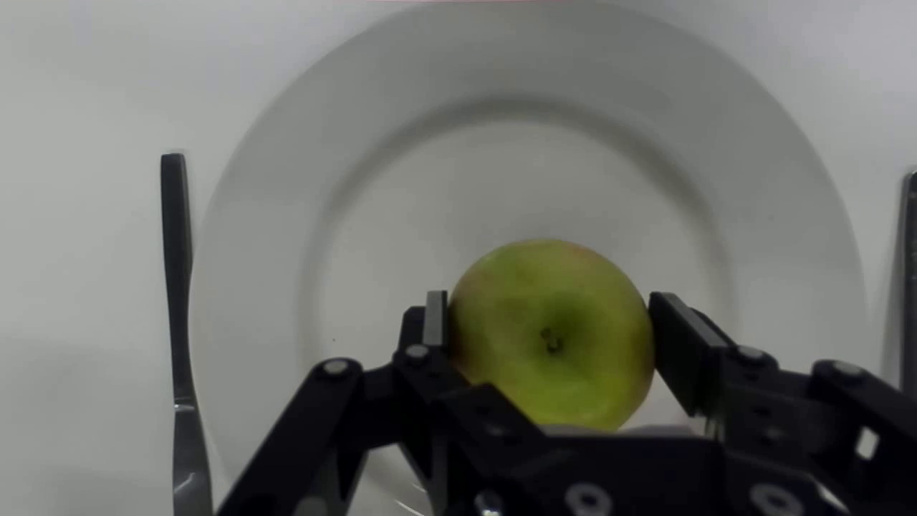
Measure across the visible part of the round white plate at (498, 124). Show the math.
Physical size ≈ 24.6 cm
Edges: (194, 266), (814, 154)
Size in pixels = √((814 - 194)² + (266 - 154)²) = 630 px
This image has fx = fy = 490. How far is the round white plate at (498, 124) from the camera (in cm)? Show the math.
Depth = focal length · physical size / size in pixels = 490 · 24.6 / 630 = 19.1 cm
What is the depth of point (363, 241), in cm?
20.8
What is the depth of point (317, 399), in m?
0.105
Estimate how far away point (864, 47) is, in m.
0.211
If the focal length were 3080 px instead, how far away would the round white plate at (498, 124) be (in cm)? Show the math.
Depth = focal length · physical size / size in pixels = 3080 · 24.6 / 630 = 120.3 cm
